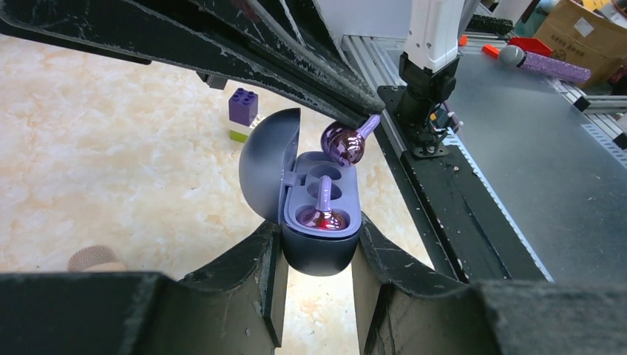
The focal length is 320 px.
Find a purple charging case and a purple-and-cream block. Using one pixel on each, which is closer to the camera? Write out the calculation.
Purple charging case: pixel (279, 177), depth ~ 11.6 cm
Purple-and-cream block: pixel (245, 99), depth ~ 45.1 cm
Depths: 11.6 < 45.1
Answer: purple charging case
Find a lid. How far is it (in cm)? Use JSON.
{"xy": [270, 146], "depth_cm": 12.2}
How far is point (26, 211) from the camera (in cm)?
37.5
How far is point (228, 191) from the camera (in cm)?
44.4
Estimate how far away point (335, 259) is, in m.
0.108
